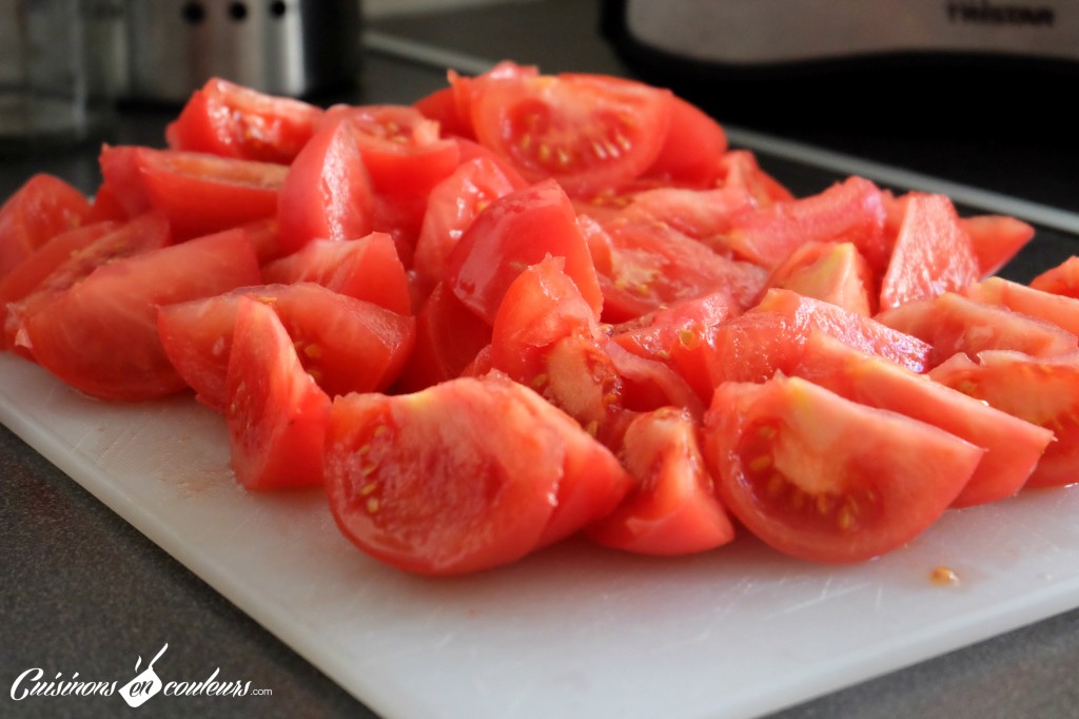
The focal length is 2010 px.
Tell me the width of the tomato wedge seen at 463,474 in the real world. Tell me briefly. Just about 3.8 centimeters.
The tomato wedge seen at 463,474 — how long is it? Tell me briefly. Around 6.0 centimeters long.
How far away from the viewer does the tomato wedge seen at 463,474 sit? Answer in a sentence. The tomato wedge seen at 463,474 sits about 39.4 centimeters away.
